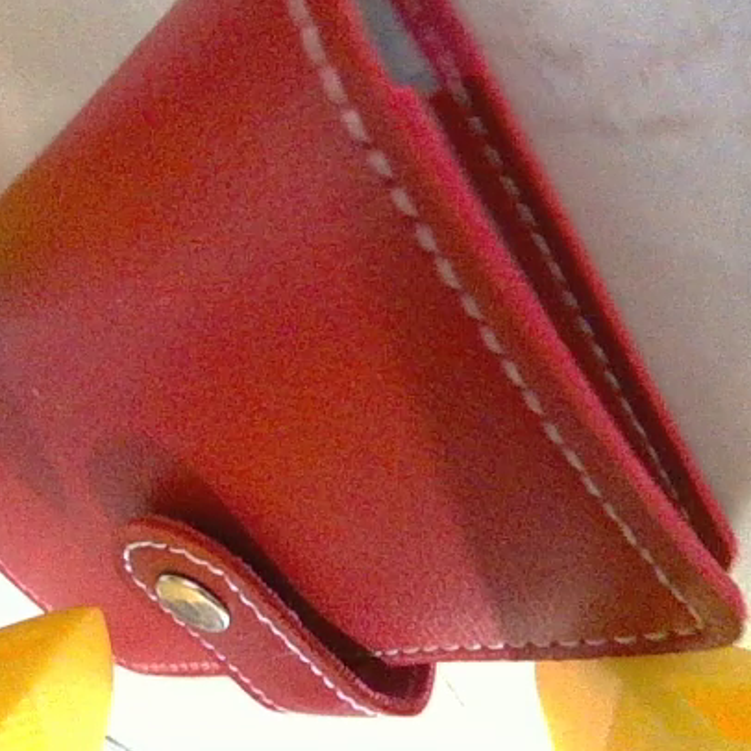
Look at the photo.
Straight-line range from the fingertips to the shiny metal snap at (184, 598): 1.9 cm.
